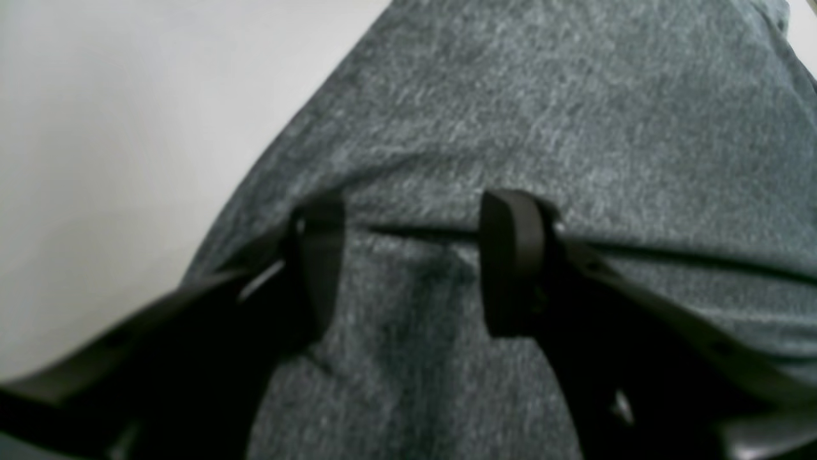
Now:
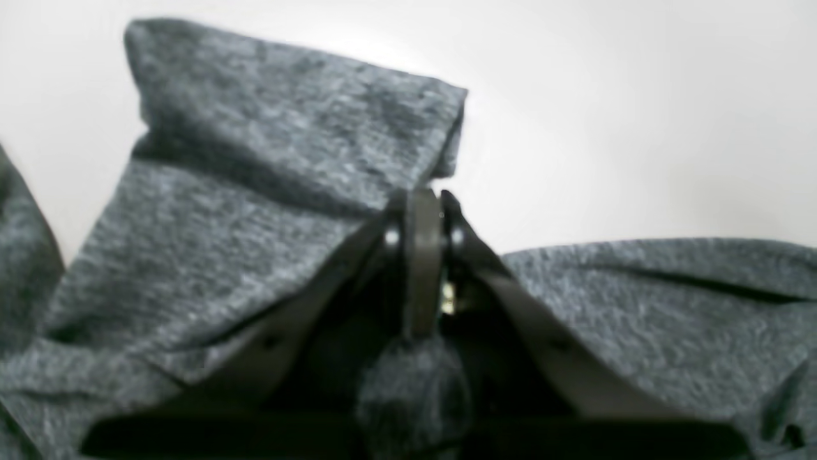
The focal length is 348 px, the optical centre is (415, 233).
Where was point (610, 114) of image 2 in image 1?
out of view
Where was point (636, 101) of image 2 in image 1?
out of view
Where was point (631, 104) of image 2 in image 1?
out of view
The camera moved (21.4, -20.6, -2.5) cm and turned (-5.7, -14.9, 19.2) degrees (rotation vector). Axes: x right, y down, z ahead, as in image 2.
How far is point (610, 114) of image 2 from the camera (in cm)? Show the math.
Same point in image 1: out of view, so can't triangulate
Depth by eye ~ 15.4 cm
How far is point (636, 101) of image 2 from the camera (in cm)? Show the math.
Same point in image 1: out of view, so can't triangulate
Depth by eye ~ 15.3 cm
